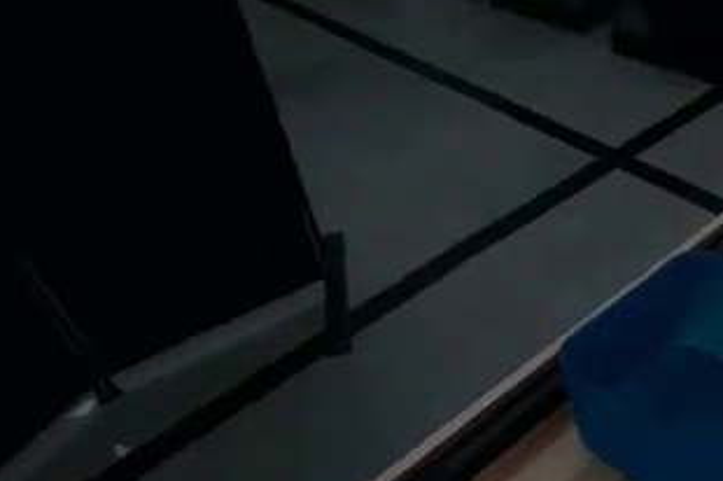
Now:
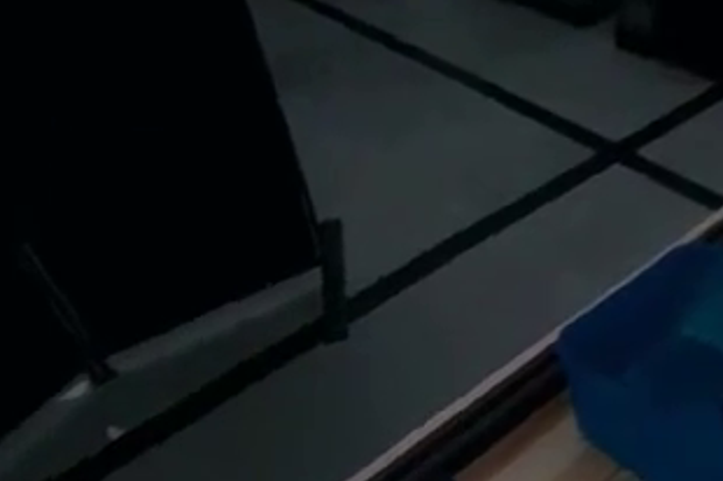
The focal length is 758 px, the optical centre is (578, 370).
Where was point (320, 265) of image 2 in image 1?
[323, 278]
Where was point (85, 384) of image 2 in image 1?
[92, 401]
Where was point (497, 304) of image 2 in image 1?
[500, 313]
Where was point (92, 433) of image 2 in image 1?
[99, 450]
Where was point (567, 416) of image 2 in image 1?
[570, 429]
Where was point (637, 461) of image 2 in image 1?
[640, 473]
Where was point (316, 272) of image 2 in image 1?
[318, 285]
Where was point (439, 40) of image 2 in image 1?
[437, 51]
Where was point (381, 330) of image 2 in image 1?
[384, 341]
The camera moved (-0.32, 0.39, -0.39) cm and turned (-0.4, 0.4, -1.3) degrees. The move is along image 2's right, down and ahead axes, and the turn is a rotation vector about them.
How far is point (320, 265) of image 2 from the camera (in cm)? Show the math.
Match in image 1: (323, 278)
Lens distortion: small
Without the rotation = (323, 278) rotated by (0.4, -0.4, 1.3) degrees = (319, 267)
Disparity in y = 267 - 265 = 2 px, too small to triangulate
Depth by eye ~ 180.9 cm
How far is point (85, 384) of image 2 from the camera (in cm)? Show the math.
Match in image 1: (92, 401)
Lens distortion: small
Without the rotation = (92, 401) rotated by (0.4, -0.4, 1.3) degrees = (84, 385)
Disparity in x = 84 - 85 = -1 px, too small to triangulate
Depth by eye ~ 158.6 cm
